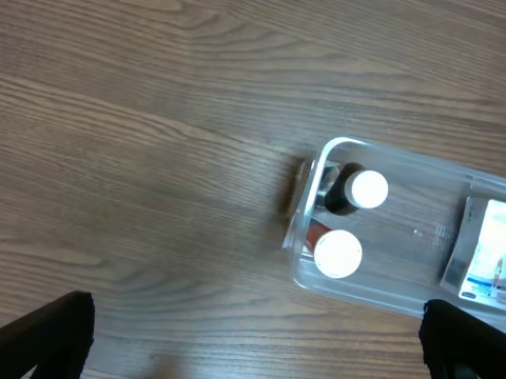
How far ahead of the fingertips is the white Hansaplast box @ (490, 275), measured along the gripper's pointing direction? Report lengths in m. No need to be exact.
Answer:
Roughly 0.21 metres ahead of the tips.
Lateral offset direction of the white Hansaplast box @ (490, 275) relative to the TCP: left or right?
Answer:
Should be right.
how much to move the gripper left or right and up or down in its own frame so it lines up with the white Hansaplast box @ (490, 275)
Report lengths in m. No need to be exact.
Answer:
It's 0.24 metres to the right and 0.16 metres down in the gripper's frame.
